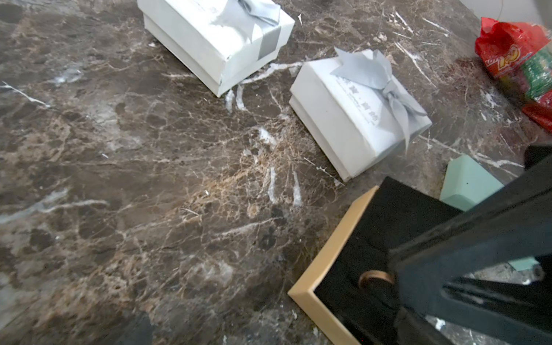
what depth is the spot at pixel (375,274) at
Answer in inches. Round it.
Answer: 4 in.
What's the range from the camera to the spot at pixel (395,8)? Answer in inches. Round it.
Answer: It's about 14 in away.
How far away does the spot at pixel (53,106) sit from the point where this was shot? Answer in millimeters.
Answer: The spot at pixel (53,106) sits about 133 mm away.
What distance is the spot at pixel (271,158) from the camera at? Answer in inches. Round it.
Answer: The depth is 7 in.
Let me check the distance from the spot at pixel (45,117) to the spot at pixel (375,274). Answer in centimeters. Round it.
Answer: I'd say 18 cm.
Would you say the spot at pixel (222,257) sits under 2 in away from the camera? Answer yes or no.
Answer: No.
